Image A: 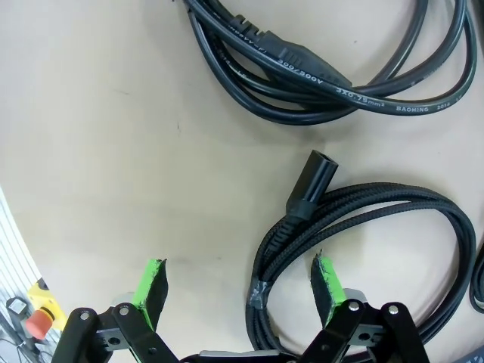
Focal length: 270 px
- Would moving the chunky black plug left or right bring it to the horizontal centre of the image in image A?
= left
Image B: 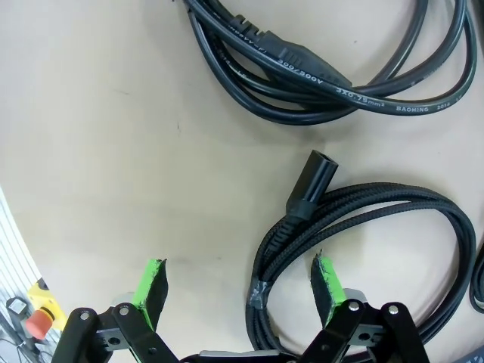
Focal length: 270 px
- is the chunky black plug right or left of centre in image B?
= right
